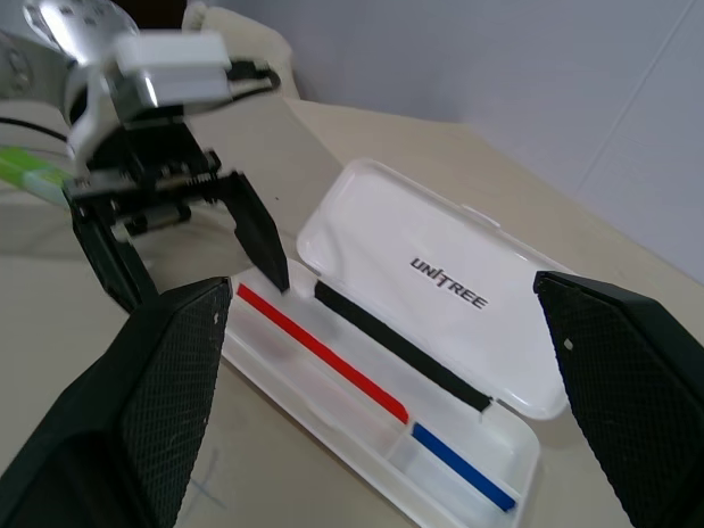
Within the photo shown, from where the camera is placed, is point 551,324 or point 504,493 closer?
point 551,324

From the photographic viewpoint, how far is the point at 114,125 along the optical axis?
193mm

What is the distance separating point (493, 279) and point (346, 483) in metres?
0.136

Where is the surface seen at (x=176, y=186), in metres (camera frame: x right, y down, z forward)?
(-0.089, -0.040, 0.228)

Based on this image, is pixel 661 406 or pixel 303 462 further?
pixel 303 462

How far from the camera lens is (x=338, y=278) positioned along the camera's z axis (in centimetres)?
29.8

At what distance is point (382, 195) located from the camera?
30.9 centimetres

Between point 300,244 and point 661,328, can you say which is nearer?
point 661,328

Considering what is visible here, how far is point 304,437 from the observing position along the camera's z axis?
22.2 centimetres

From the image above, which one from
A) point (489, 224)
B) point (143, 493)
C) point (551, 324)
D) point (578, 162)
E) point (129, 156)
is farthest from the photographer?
point (578, 162)

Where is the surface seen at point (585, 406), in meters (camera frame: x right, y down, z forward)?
(0.043, 0.026, 0.082)

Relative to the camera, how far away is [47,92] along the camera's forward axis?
0.233 metres

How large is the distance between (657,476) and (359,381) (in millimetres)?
191

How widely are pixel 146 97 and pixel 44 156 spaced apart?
0.773ft

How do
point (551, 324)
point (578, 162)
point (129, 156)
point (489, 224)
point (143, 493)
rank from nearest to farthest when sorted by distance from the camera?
point (143, 493) → point (551, 324) → point (129, 156) → point (489, 224) → point (578, 162)

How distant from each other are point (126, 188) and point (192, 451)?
0.169 m

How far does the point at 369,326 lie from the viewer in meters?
0.279

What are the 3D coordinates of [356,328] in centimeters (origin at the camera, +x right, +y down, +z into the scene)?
(0.3, 4.1, 28.6)

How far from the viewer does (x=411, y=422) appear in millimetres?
237

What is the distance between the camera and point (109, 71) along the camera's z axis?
0.166m

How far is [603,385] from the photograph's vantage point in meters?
0.077

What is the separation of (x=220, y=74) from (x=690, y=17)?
0.655 metres

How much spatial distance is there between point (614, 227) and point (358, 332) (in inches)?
21.09
